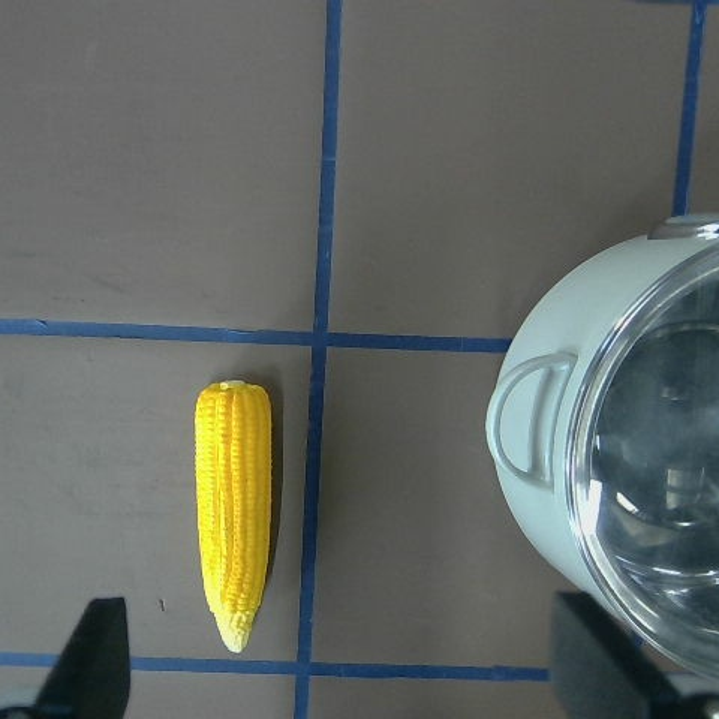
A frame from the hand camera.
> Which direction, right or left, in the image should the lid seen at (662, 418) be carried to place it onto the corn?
left
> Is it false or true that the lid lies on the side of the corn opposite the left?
true
